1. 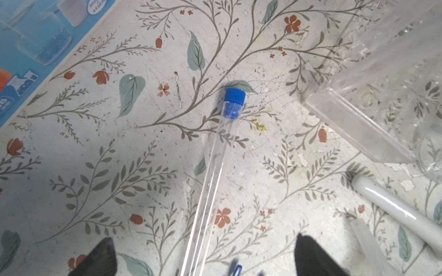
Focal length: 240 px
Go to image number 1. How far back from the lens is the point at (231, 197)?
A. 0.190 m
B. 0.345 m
A

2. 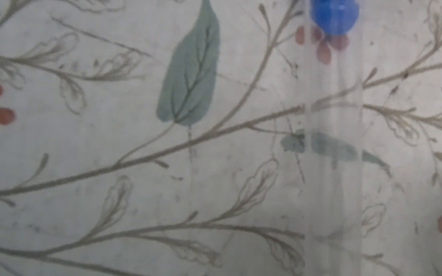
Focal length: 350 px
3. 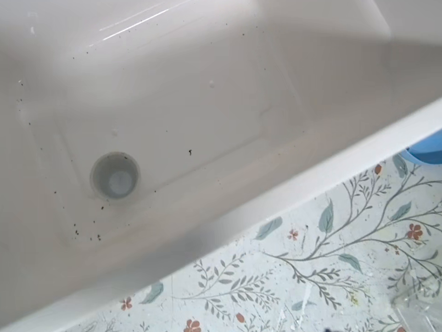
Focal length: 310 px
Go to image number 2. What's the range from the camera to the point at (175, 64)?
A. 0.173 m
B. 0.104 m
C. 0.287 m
B

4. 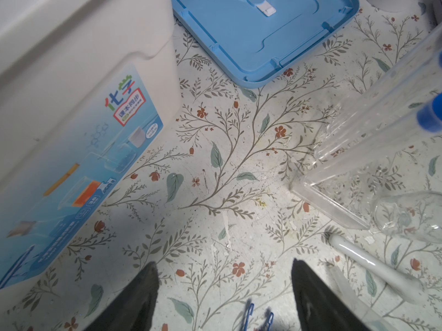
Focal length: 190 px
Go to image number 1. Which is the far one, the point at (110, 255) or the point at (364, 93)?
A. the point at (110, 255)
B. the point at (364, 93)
B

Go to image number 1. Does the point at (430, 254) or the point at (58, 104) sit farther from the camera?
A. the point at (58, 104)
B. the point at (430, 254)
B

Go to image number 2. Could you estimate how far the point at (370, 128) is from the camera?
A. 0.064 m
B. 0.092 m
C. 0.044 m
B

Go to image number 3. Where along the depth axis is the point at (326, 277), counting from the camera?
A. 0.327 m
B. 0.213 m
A

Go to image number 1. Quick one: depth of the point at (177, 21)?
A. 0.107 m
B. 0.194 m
B

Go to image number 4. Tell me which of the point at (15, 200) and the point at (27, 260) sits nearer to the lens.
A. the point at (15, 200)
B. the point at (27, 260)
A

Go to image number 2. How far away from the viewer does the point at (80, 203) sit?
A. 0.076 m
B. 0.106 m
B

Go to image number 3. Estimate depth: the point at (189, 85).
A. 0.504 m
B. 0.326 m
B

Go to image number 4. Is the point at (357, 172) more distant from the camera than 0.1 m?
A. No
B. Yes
B

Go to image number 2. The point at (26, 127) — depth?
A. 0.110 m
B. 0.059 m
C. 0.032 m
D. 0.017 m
A

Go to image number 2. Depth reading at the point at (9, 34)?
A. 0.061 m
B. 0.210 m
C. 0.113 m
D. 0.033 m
C

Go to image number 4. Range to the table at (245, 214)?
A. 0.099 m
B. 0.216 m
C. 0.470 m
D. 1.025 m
B

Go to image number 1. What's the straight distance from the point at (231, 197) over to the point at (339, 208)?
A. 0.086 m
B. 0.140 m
A

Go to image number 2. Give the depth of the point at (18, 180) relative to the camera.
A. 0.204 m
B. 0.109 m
B

